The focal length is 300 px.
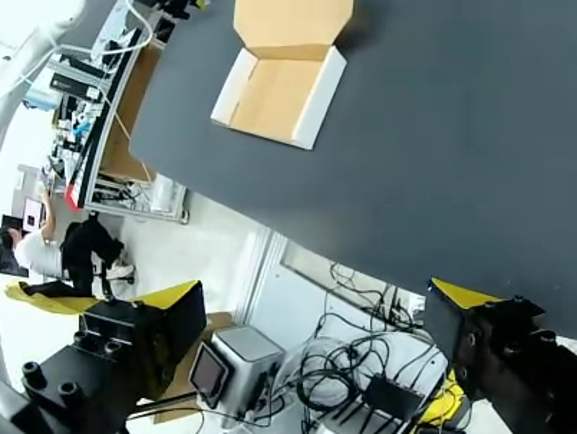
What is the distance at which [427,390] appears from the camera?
33.13 inches

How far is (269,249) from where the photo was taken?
138.7cm

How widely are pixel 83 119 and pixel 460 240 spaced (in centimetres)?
182.4

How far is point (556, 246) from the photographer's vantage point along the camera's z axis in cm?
20.6

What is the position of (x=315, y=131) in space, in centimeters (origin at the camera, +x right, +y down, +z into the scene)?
(3.4, -11.2, 38.7)

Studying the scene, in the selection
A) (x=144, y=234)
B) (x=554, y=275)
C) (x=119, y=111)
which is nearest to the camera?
(x=554, y=275)

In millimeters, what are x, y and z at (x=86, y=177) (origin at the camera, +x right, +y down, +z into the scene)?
(-1022, -164, 1270)

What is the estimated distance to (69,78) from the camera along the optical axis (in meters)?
1.06

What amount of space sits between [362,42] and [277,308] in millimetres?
1085

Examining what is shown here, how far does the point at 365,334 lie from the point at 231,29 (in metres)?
1.01

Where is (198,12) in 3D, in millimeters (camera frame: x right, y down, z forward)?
(-281, -585, 711)

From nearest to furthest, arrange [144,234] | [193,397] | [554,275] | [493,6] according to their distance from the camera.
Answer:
[554,275], [493,6], [193,397], [144,234]

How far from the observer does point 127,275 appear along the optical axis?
223.6cm

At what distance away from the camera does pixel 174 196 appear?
5.731 ft

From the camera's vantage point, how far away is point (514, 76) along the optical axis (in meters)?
0.24

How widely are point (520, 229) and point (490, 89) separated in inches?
6.16

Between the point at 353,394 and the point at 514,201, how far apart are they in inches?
38.76

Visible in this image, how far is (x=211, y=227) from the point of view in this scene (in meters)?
1.70

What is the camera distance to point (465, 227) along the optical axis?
0.881 feet

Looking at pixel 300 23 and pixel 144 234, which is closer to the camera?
pixel 300 23

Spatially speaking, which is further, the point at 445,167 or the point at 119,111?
the point at 119,111

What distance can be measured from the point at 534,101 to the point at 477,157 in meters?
0.10
